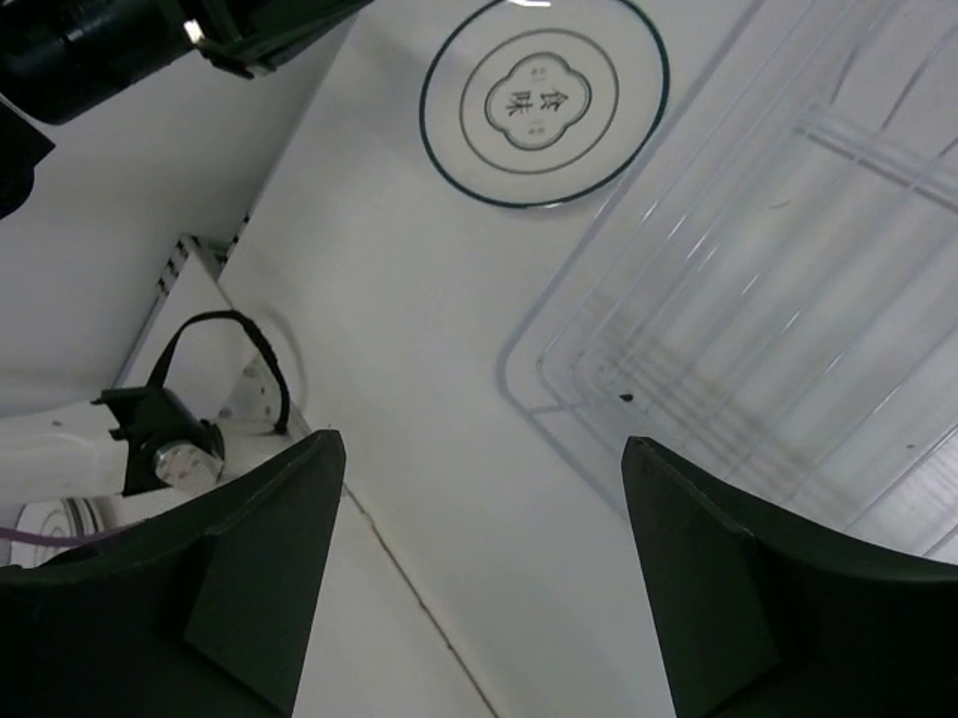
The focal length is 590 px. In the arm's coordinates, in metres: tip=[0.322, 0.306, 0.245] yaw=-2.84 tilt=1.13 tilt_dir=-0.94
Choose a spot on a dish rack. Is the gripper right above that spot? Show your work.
Dish rack: at (750, 313)
Going straight down, the gripper lands at: (724, 457)
Error right in the picture ≈ 0.022 m
Error up in the picture ≈ 0.085 m
Picture right, in the arm's axes = (cos(yaw), sin(yaw)) = (cos(-2.84), sin(-2.84)) = (-0.955, -0.297)
Picture up, in the arm's axes = (-sin(yaw), cos(yaw)) = (0.297, -0.955)
Move = error right · picture right + error up · picture up = 0.022 · (-0.955, -0.297) + 0.085 · (0.297, -0.955) = (0.004, -0.088) m
Target = tip + move = (0.322, 0.306) + (0.004, -0.088) = (0.326, 0.218) m
Distance to move = √(0.004² + (-0.088)²) = 0.088 m
Lined up (within 0.02 m)? 0.088 ≥ 0.02, so no
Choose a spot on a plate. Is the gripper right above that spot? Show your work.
Plate: at (544, 96)
Going straight down, the gripper lands at: (724, 457)
Error right in the picture ≈ -0.109 m
Error up in the picture ≈ 0.278 m
Picture right, in the arm's axes = (cos(yaw), sin(yaw)) = (cos(-2.84), sin(-2.84)) = (-0.955, -0.297)
Picture up, in the arm's axes = (-sin(yaw), cos(yaw)) = (0.297, -0.955)
Move = error right · picture right + error up · picture up = -0.109 · (-0.955, -0.297) + 0.278 · (0.297, -0.955) = (0.187, -0.233) m
Target = tip + move = (0.322, 0.306) + (0.187, -0.233) = (0.509, 0.073) m
Distance to move = √(0.187² + (-0.233)²) = 0.299 m
Lined up (within 0.02 m)? 0.299 ≥ 0.02, so no
